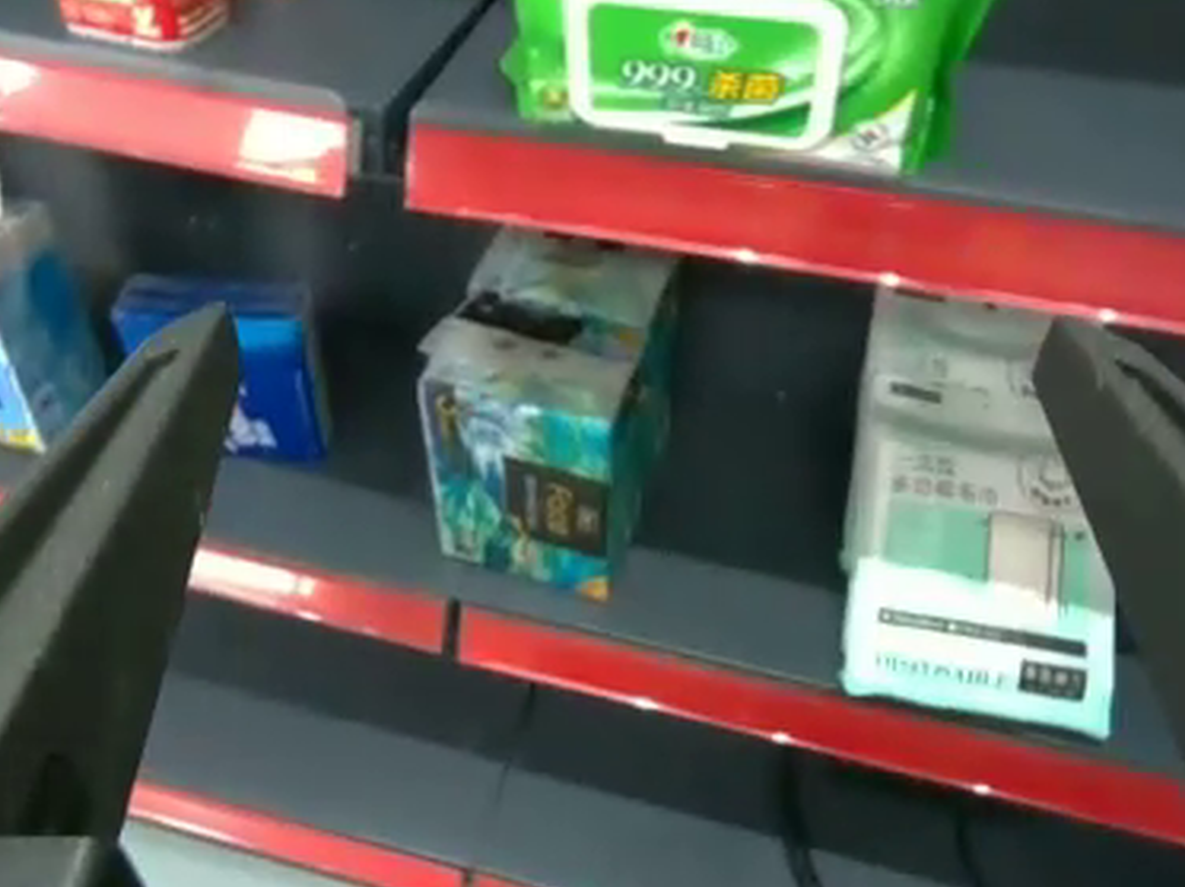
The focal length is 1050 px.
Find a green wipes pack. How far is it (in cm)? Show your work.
Position in the image: (741, 17)
Opposite edges: (520, 13), (974, 37)
Size in pixels = sqrt((974 - 520)**2 + (37 - 13)**2) = 455 px
Actual size ~ 18.7 cm
Depth = focal length * actual size / size in pixels = 1050 * 18.7 / 455 = 43.2 cm
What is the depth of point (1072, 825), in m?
1.022
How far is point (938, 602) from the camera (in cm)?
70.8
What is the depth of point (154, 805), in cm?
99.2
